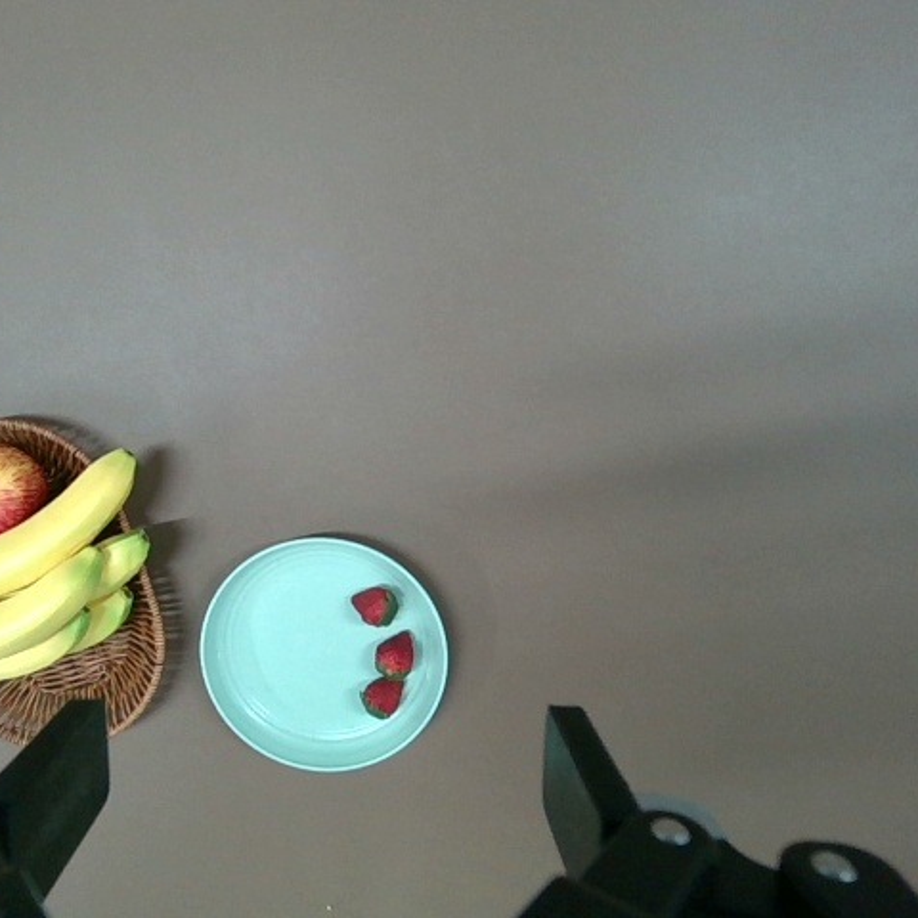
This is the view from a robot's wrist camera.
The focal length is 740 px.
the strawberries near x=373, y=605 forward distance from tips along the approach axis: 0.42m
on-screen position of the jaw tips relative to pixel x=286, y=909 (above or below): above
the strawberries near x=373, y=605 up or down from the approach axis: down
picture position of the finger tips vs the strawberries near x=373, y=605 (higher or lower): lower
